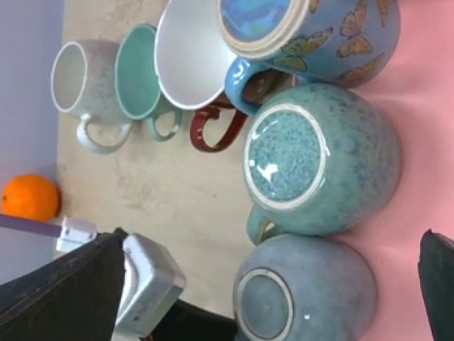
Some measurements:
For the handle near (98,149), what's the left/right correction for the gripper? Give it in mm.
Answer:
left 188
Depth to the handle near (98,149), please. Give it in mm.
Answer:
548
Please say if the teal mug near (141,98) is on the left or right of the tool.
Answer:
left
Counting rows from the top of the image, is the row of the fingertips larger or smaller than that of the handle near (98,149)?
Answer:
larger
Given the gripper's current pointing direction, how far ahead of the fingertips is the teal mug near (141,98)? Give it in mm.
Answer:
330
